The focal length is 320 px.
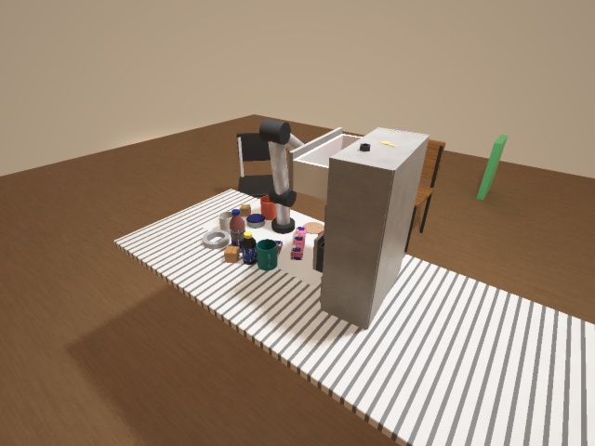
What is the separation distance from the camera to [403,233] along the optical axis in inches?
40.51

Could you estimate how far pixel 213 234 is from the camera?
54.64 inches

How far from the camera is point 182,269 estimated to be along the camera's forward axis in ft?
3.949

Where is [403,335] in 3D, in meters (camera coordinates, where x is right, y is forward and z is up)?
(0.315, 0.947, -0.334)

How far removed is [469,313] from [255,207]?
104.5 centimetres

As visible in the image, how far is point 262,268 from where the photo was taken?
3.941 feet

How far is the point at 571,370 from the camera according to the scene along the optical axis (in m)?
0.853

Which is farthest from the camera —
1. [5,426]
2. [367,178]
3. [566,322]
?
[5,426]

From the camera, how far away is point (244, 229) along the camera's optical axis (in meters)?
1.259

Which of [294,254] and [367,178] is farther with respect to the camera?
[294,254]

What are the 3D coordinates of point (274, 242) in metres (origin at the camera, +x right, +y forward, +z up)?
(-0.086, 1.207, -0.075)

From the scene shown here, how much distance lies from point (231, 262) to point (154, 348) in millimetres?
1037

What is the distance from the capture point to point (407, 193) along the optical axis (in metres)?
0.908

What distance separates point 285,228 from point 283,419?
3.047 feet

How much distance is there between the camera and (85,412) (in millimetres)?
1559

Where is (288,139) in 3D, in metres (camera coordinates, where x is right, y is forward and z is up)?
(-0.034, 1.217, 0.316)

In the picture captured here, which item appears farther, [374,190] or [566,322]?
[566,322]

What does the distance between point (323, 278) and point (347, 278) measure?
0.080 meters

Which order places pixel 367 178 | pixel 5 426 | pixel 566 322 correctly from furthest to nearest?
pixel 5 426
pixel 566 322
pixel 367 178

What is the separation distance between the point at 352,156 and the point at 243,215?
2.858ft

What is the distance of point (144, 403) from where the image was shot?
1.596m

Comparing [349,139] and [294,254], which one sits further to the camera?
[294,254]

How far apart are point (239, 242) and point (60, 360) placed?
4.609 feet
